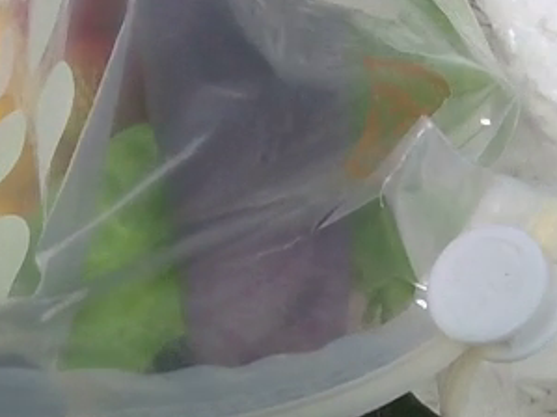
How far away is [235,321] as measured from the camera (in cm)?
12.4

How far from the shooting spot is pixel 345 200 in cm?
13.9

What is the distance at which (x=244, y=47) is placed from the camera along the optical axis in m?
0.137

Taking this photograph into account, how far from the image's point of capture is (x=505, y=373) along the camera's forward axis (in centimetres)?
26.4

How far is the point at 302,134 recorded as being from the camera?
0.138 m

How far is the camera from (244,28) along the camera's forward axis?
0.139 meters

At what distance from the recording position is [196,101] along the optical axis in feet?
0.434

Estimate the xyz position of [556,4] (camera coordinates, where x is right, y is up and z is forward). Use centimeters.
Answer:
(9.5, 7.0, 25.1)

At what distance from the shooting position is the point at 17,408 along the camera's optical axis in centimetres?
8.7

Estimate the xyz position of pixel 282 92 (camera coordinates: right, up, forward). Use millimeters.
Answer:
(1, 21, 138)

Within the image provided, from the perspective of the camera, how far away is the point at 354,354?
0.407ft
